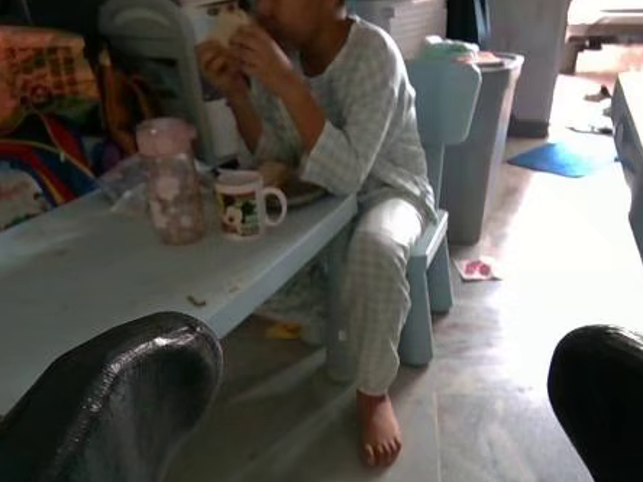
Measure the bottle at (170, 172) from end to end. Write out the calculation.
True size: about 19.4 cm
Opposite edges: (164, 119), (179, 243)
Size in pixels = sqrt((179 - 164)^2 + (243 - 119)^2) = 125 px
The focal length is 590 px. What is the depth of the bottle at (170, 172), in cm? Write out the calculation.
Depth = focal length * true size / size in pixels = 590 * 19.4 / 125 = 91.6 cm
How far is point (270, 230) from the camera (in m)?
1.011
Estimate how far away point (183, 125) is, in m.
0.918
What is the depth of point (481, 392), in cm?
135.4
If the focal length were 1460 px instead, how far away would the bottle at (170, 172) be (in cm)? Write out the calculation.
Depth = focal length * true size / size in pixels = 1460 * 19.4 / 125 = 226.6 cm
